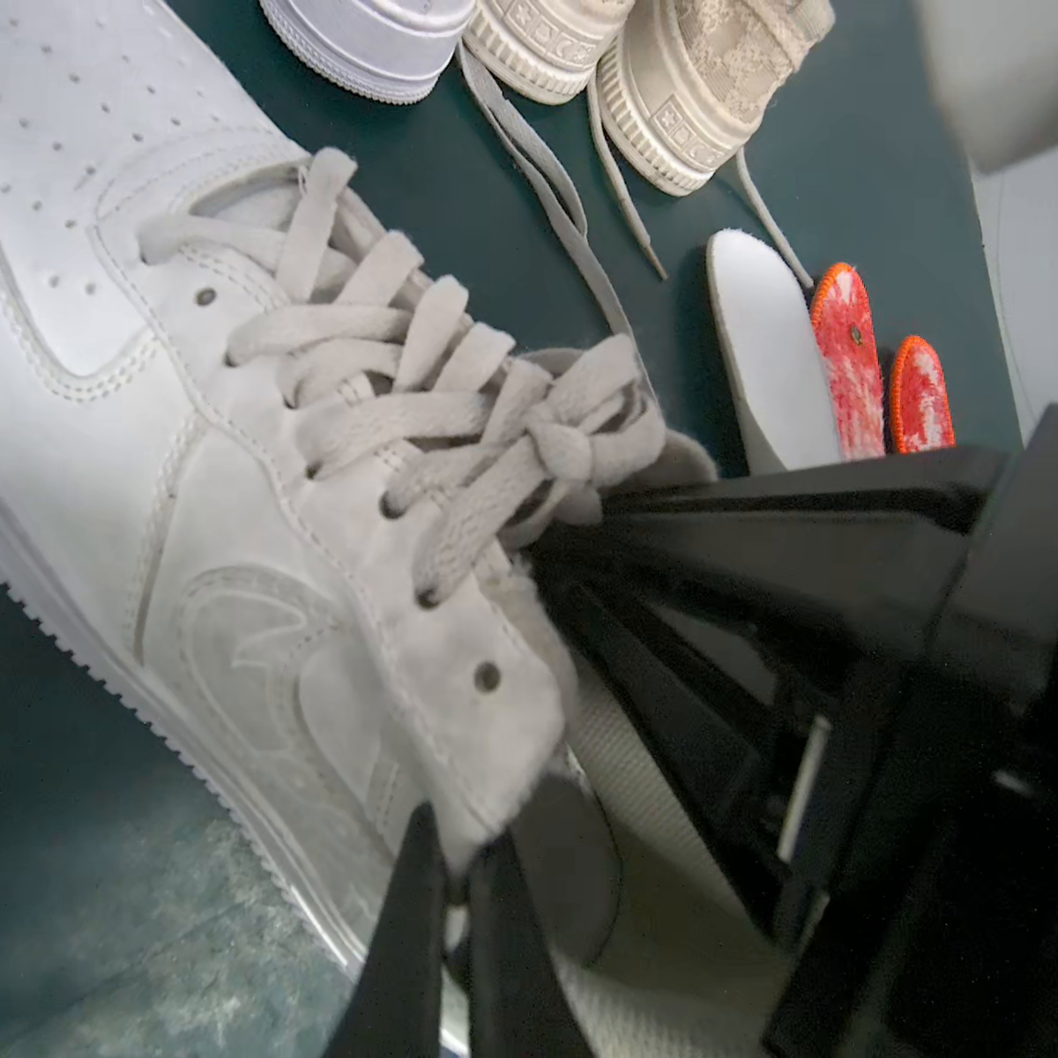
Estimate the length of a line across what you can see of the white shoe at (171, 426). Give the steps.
Physical size ≈ 9.9 cm
Edges: (1, 580), (388, 233)
Size in pixels = √((388 − 1)² + (580 − 233)²) = 520 px
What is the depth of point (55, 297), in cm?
10.4
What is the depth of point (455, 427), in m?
0.106
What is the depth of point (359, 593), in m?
0.092
